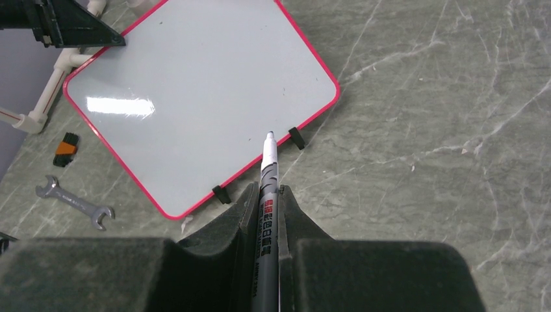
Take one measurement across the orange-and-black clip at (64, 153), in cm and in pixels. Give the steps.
True span ≈ 7.4 cm
Opposite edges: (59, 166), (73, 134)
Span in pixels = √((73 - 59)² + (166 - 134)²) = 35 px
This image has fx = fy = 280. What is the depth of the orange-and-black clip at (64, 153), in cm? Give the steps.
Distance = focal length · true span / span in pixels = 280 · 7.4 / 35 = 59.2 cm
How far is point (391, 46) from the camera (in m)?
0.491
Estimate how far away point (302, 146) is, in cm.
45.2
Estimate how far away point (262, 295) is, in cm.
8.9
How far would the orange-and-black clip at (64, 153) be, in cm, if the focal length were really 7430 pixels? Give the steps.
Distance = focal length · true span / span in pixels = 7430 · 7.4 / 35 = 1570.9 cm
